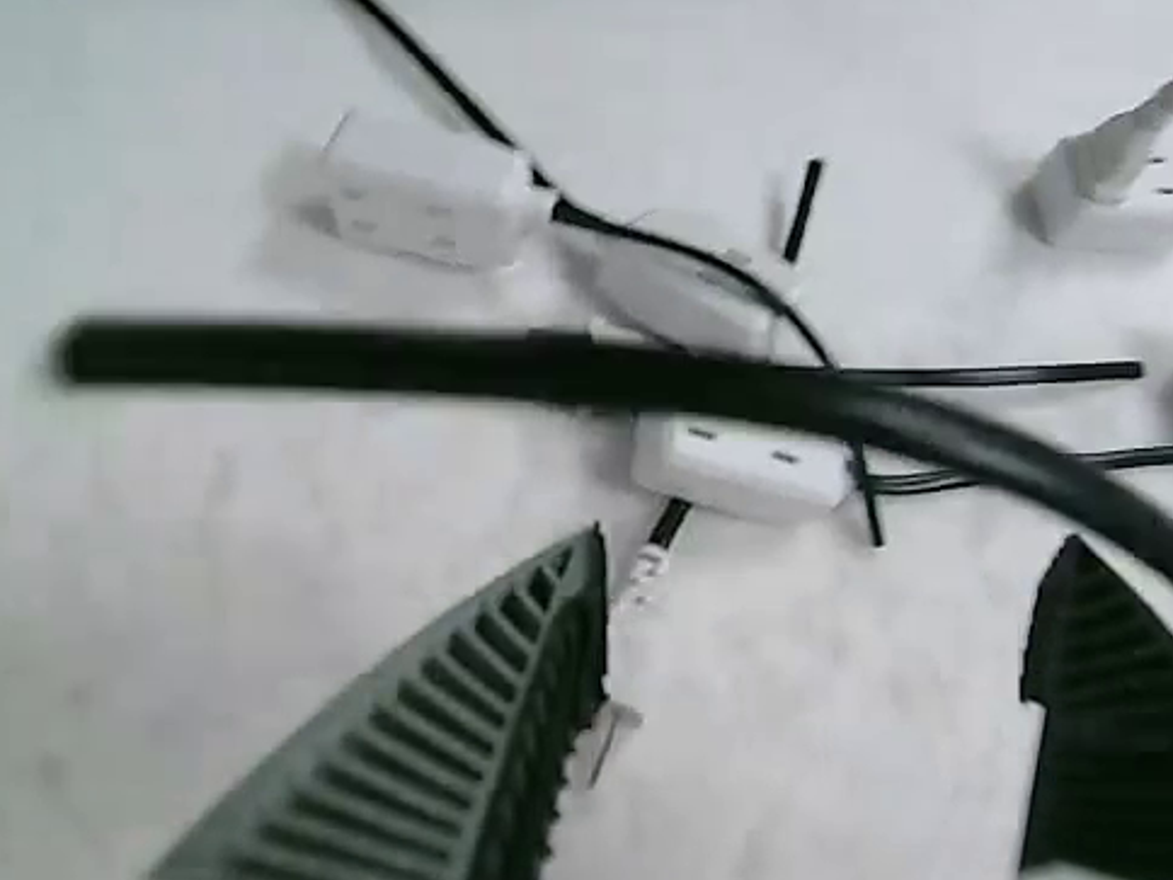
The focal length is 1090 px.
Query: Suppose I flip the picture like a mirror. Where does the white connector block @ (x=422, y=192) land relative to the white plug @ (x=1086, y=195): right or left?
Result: right
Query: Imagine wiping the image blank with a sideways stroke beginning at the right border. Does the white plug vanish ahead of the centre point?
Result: yes
